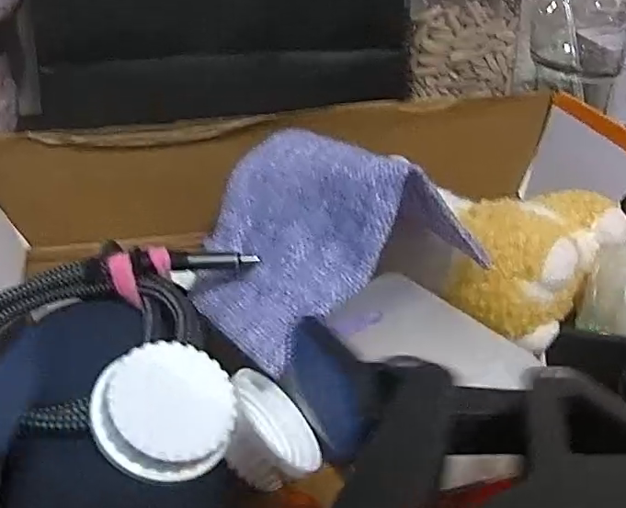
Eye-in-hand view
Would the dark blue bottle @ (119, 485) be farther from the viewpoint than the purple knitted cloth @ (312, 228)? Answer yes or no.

no

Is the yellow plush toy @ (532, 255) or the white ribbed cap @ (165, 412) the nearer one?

the white ribbed cap

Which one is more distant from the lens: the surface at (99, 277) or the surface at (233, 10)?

the surface at (233, 10)

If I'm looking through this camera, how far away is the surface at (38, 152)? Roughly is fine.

0.30 metres

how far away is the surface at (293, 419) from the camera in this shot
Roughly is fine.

0.22 metres

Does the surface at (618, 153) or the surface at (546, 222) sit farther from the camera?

the surface at (618, 153)

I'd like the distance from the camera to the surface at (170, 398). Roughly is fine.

0.18 metres

